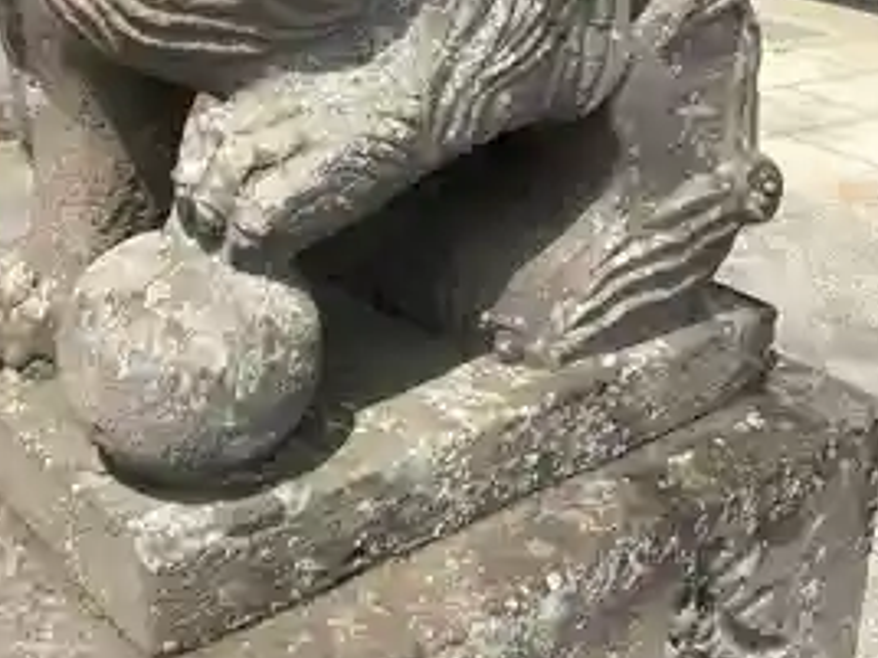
Is it the case that the point at 696,518 lies farther from the camera than the stone ball under paw at 188,361? Write 1 for yes and 0 for no.

1

How far is the stone base block at 342,463 from the stone ball under paw at 188,361?

0.20 metres.

camera to the stone base block at 342,463 distance pls

1.79 metres.

What depth would a depth sensor at the camera report for the point at 234,201?

1.71 metres.

Compute the norm of the vector from the point at 273,603 to the point at 696,518.

0.42 metres.

